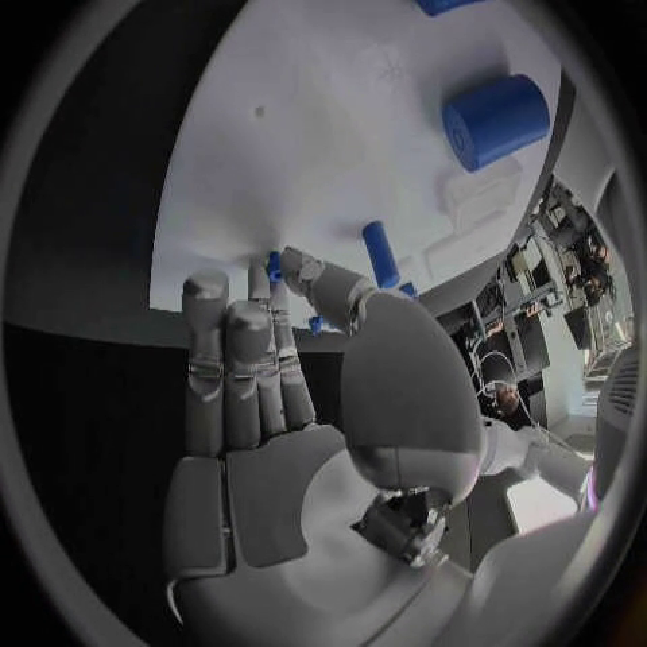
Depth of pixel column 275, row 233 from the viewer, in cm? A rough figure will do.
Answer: 11 centimeters
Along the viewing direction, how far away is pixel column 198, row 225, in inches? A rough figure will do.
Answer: 3 inches
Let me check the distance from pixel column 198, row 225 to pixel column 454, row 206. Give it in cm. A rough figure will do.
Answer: 17 centimeters
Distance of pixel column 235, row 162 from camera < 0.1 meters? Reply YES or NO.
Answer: YES
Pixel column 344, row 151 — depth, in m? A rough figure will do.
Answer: 0.07 meters
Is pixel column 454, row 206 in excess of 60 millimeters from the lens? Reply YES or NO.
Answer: YES
